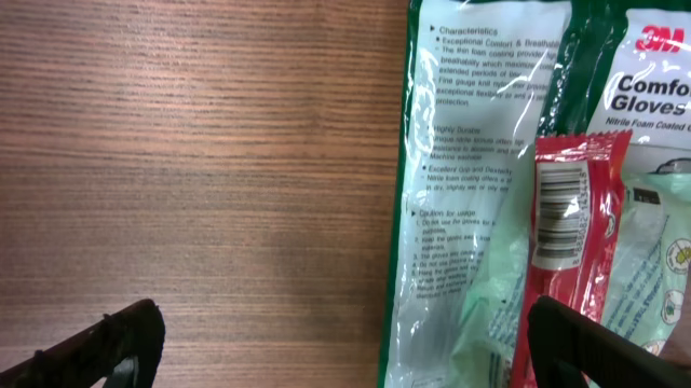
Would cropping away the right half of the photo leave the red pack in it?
no
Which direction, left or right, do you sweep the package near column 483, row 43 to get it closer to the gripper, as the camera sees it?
left
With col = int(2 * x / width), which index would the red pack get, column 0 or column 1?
column 1
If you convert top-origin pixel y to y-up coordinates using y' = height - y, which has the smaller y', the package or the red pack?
the red pack
